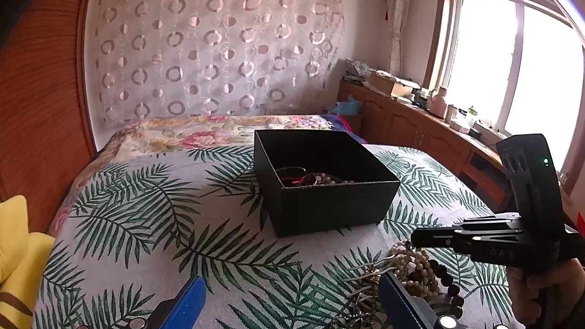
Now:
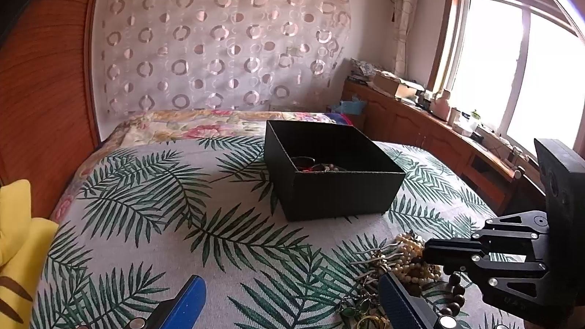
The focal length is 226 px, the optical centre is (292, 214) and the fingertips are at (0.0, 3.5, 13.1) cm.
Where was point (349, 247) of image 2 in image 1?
[342, 262]
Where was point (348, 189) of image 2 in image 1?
[340, 201]
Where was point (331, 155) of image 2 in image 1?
[323, 163]
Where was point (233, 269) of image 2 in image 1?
[221, 290]
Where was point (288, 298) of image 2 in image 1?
[277, 319]
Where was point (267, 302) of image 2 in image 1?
[255, 323]
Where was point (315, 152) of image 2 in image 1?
[305, 161]
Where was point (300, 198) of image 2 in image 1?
[289, 213]
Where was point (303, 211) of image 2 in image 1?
[293, 226]
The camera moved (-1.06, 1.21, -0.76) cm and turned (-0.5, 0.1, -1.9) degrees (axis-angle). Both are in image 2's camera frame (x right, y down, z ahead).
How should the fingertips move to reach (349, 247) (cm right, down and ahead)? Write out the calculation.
Same point in image 1: (342, 262)
Lens distortion: small
Without the rotation = (342, 262) rotated by (0.5, -0.1, 1.9) degrees = (340, 262)
Shift in y = 262 - 247 = 15 px
Pixels from centre = 262 - 214 = 48 px
Depth = (focal length * move down - pixels from centre * move ahead) / shift = (226 * 1.21 - 48 * (-0.76)) / 15 = (273.46 - (-36.48)) / 15 = 309.94 / 15 = 20.7 cm
Right of the camera ~ 5.4 cm
Down from the camera ~ 3.2 cm
From the fingertips = (right, down, depth) - fingertips = (5.4, 3.2, 20.7) - (0.0, 3.5, 13.1) = (5.4, -0.3, 7.6) cm
Between the fingers? no
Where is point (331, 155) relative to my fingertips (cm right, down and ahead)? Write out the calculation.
Same point in image 1: (323, 163)
Lens distortion: small
Without the rotation = (323, 163) rotated by (0.5, -0.1, 1.9) degrees = (324, 162)
Shift in x = 324 - 331 = -7 px, too small to triangulate
Depth ~ 31.1 cm
Right of the camera ~ 5.6 cm
Down from the camera ~ -8.3 cm
From the fingertips = (right, down, depth) - fingertips = (5.6, -8.3, 31.1) - (0.0, 3.5, 13.1) = (5.6, -11.8, 18.0) cm
Between the fingers? no
